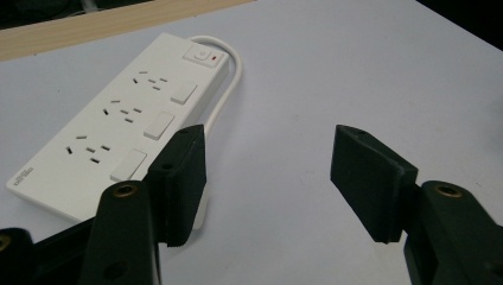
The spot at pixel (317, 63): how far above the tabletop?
About 0 mm
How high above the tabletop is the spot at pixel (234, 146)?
About 0 mm
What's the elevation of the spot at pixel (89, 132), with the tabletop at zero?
About 22 mm
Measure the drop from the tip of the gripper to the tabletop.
About 114 mm
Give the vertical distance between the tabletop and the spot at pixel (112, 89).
About 22 mm
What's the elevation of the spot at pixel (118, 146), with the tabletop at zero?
About 22 mm
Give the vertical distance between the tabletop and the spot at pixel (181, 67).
About 22 mm
